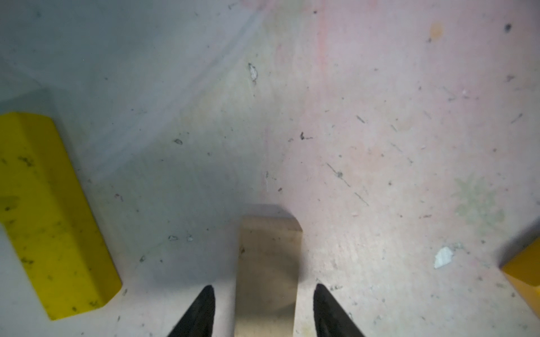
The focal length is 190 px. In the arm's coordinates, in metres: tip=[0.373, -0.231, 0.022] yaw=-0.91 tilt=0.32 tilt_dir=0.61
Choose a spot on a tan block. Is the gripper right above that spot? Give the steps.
Tan block: pixel (267, 263)
Going straight down, the gripper lands at: (264, 287)
Error right in the picture ~ 0.001 m
Error up in the picture ~ 0.018 m
Picture right, in the arm's axes = (cos(yaw), sin(yaw)) = (cos(-0.91), sin(-0.91)) = (0.614, -0.790)
Picture up, in the arm's axes = (-sin(yaw), cos(yaw)) = (0.790, 0.614)
Move = error right * picture right + error up * picture up = 0.001 * (0.614, -0.790) + 0.018 * (0.790, 0.614) = (0.015, 0.010) m
Goal = tip + move = (0.373, -0.231) + (0.015, 0.010) = (0.388, -0.221) m
Distance to move = sqrt(0.015**2 + 0.010**2) = 0.018 m
Lined up (within 0.02 m)? 0.018 < 0.02, so yes
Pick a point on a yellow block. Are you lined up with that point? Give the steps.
Yellow block: pixel (49, 215)
Going straight down, the gripper lands at: (264, 287)
Error right in the picture ~ -0.095 m
Error up in the picture ~ 0.038 m
Picture right, in the arm's axes = (cos(yaw), sin(yaw)) = (cos(-0.91), sin(-0.91)) = (0.614, -0.790)
Picture up, in the arm's axes = (-sin(yaw), cos(yaw)) = (0.790, 0.614)
Move = error right * picture right + error up * picture up = -0.095 * (0.614, -0.790) + 0.038 * (0.790, 0.614) = (-0.028, 0.098) m
Goal = tip + move = (0.373, -0.231) + (-0.028, 0.098) = (0.345, -0.133) m
Distance to move = sqrt((-0.028)**2 + 0.098**2) = 0.102 m
Lined up (within 0.02 m)? 0.102 >= 0.02, so no
